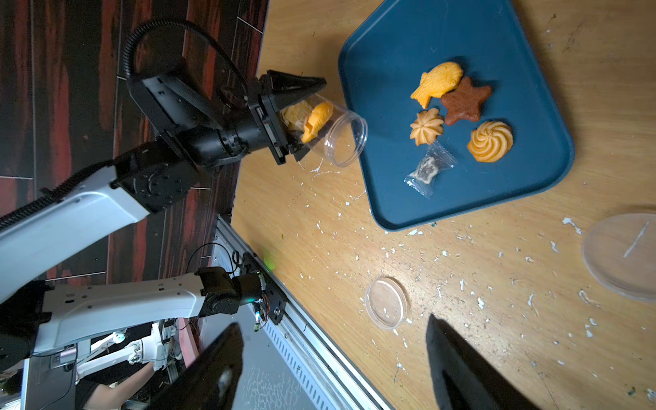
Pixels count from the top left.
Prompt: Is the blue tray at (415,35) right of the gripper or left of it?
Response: right

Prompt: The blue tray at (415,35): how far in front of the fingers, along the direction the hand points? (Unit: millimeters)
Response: 315 millimeters

